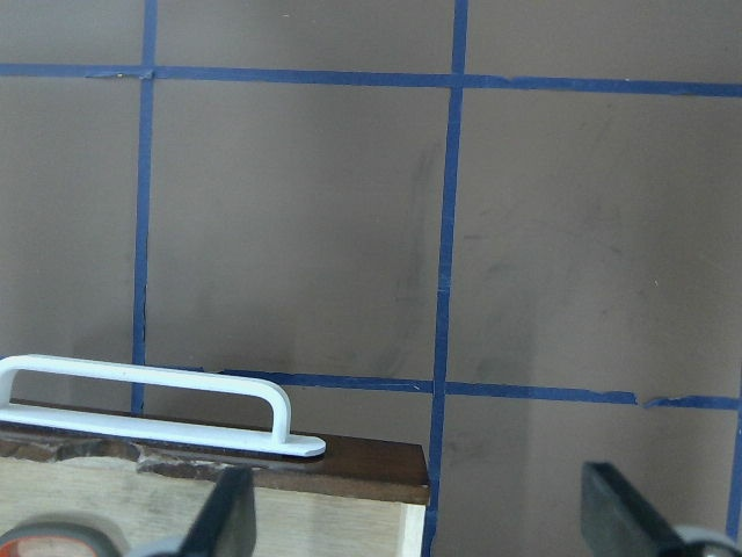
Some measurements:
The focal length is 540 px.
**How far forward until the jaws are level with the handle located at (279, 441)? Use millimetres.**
118

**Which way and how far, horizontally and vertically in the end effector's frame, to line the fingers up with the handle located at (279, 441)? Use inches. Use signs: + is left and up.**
[+2.4, -1.5]

